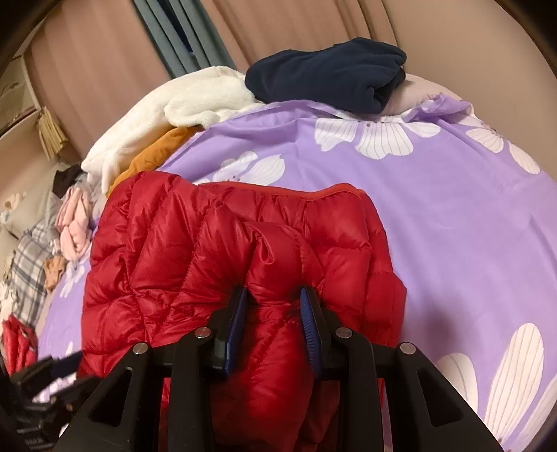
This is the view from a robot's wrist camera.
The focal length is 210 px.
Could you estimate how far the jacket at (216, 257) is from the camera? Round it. 11 cm
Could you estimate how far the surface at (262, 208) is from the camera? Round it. 14 cm
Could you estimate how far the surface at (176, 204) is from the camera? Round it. 12 cm
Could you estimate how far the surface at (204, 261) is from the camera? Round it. 11 cm
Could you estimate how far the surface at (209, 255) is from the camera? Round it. 11 cm
